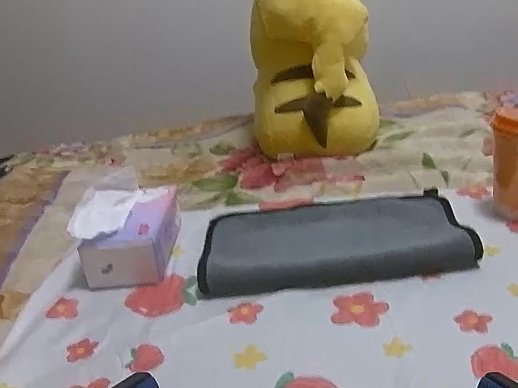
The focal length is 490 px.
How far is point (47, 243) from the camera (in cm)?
64.0
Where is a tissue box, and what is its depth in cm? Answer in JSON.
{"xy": [135, 255], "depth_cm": 50.0}
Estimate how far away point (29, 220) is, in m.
0.697
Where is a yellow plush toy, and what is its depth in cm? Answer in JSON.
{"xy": [315, 99], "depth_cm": 80.3}
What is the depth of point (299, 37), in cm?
77.8
